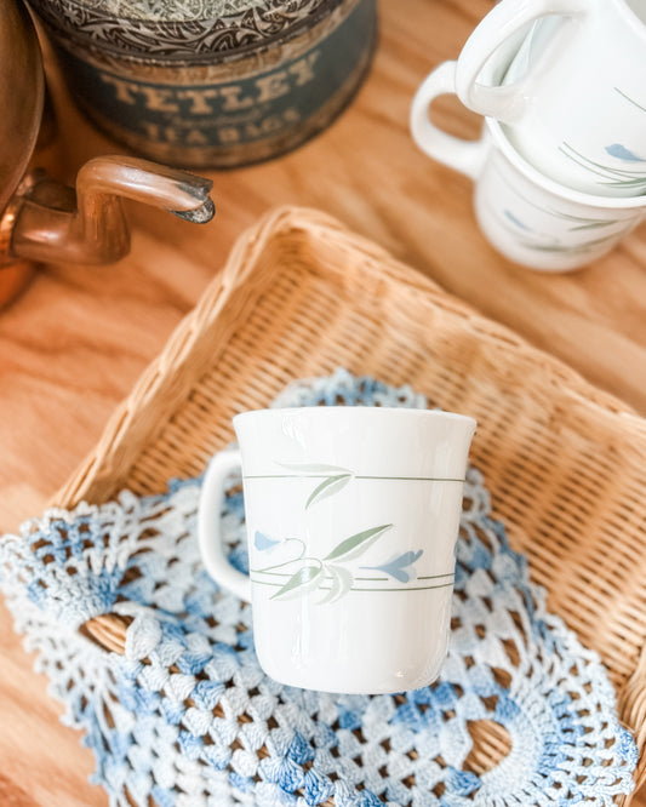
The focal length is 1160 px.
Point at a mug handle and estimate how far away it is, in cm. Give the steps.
Location: (213, 526)
Endpoints: (213, 457), (224, 587)
Size in pixels = sqrt((224 - 213)**2 + (587 - 457)**2) = 130 px
True size ~ 4.6 cm
Depth = focal length * true size / size in pixels = 1160 * 4.6 / 130 = 41.0 cm
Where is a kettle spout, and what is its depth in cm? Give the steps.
Location: (99, 210)
Endpoints: (12, 232), (211, 183)
Size in pixels = sqrt((211 - 12)**2 + (232 - 183)**2) = 205 px
True size ~ 7.0 cm
Depth = focal length * true size / size in pixels = 1160 * 7.0 / 205 = 39.6 cm
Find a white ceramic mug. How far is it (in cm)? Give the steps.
Location: (344, 541)
Endpoints: (337, 407), (354, 691)
Size in pixels = sqrt((354 - 337)**2 + (691 - 407)**2) = 285 px
True size ~ 9.1 cm
Depth = focal length * true size / size in pixels = 1160 * 9.1 / 285 = 37.0 cm
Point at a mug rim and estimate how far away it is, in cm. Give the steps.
Location: (356, 411)
Endpoints: (238, 413), (475, 421)
Size in pixels = sqrt((475 - 238)**2 + (421 - 413)**2) = 237 px
True size ~ 7.5 cm
Depth = focal length * true size / size in pixels = 1160 * 7.5 / 237 = 36.7 cm
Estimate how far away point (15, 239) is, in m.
0.408
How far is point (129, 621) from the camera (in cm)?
41.2
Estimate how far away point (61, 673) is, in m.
0.426
